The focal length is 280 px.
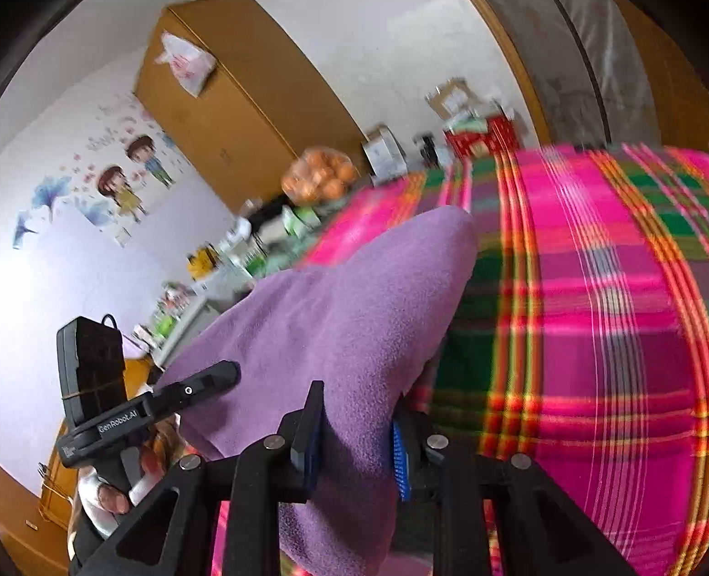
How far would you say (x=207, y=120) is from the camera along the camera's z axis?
1140 mm

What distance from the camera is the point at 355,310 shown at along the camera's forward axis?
14.1 centimetres

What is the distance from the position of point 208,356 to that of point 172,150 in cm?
192.1

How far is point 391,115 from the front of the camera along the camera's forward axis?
134.1 cm

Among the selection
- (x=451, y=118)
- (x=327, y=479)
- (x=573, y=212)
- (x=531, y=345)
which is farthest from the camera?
(x=451, y=118)

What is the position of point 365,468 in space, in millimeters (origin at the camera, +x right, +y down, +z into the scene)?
(4, 65, 86)

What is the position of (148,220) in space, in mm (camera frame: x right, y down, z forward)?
(-1254, -450, 1342)

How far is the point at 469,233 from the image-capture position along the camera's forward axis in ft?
0.494

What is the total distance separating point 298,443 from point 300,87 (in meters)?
1.579

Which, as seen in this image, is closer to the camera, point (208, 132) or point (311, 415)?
point (311, 415)

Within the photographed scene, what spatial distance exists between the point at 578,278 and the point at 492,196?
151mm

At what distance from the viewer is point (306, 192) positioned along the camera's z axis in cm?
98.0

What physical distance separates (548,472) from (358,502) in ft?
0.290

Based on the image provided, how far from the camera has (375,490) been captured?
83mm

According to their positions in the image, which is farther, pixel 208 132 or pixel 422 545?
pixel 208 132

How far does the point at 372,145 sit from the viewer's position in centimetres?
141.4

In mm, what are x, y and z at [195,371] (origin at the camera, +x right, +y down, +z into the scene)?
(-126, 63, 188)

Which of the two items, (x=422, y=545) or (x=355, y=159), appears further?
(x=355, y=159)

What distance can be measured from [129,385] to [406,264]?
157.0 centimetres

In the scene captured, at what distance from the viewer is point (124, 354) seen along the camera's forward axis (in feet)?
3.459

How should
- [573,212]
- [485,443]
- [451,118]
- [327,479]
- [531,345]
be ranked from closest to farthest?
[327,479]
[485,443]
[531,345]
[573,212]
[451,118]

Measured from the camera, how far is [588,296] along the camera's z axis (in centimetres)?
13.0

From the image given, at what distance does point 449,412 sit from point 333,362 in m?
0.072
